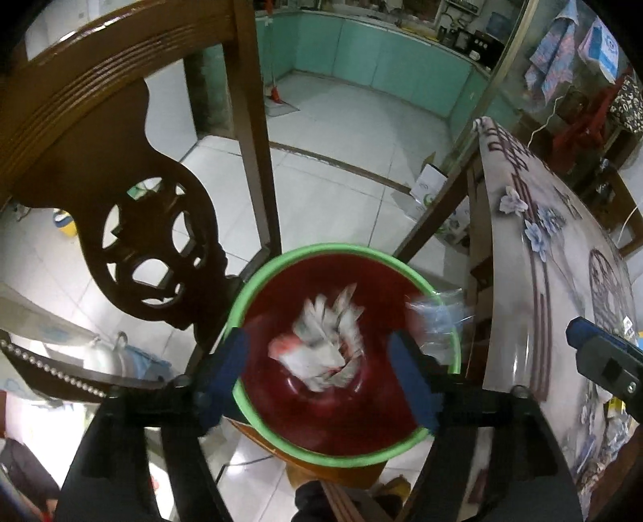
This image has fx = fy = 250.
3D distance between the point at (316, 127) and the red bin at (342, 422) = 164.0 centimetres
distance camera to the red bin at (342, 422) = 24.0 centimetres
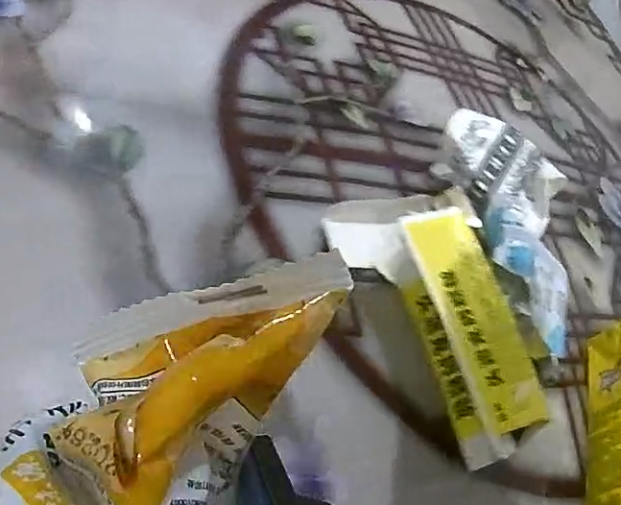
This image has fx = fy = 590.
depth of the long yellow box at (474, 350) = 24.6 centimetres
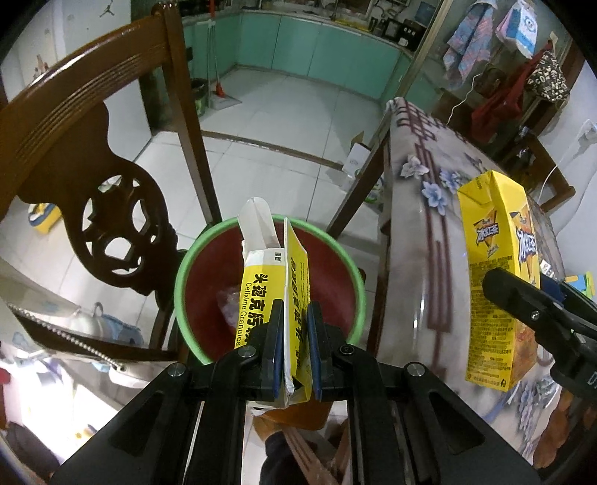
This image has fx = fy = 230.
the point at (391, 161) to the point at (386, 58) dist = 214.8 centimetres
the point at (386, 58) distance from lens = 153.8 centimetres
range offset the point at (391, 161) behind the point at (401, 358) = 18.3 centimetres
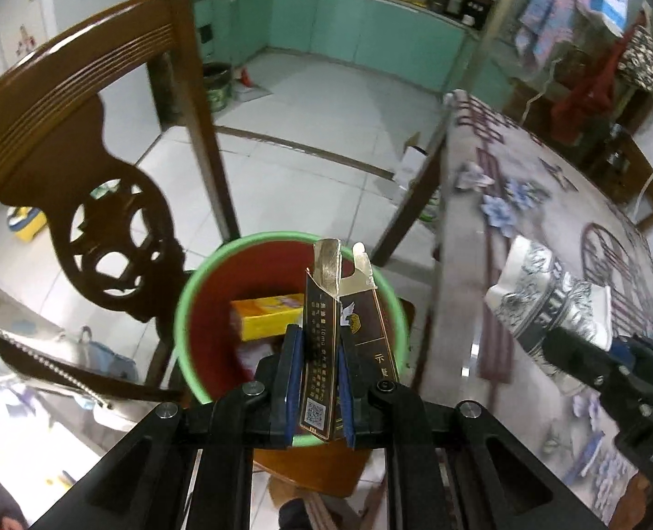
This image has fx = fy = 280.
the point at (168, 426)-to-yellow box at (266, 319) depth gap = 30.3 centimetres
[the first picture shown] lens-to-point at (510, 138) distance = 38.4 centimetres
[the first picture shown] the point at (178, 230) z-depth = 100.4 centimetres
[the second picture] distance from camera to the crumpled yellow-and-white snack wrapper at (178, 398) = 9.3 centimetres
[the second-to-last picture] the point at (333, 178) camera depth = 130.4 centimetres
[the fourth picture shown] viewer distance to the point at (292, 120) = 147.3 centimetres
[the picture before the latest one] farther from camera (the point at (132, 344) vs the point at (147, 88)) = the point at (147, 88)
